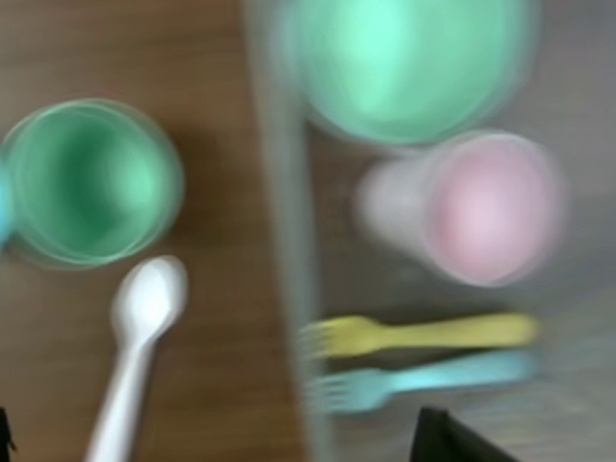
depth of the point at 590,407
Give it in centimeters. ~42.3 centimeters
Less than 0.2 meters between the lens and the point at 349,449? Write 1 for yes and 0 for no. 0
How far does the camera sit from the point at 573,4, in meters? ~0.378 meters
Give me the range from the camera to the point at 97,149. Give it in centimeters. ~28.6 centimeters
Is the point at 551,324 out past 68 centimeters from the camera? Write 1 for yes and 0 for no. 0
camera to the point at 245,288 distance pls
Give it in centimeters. ~35.6 centimeters
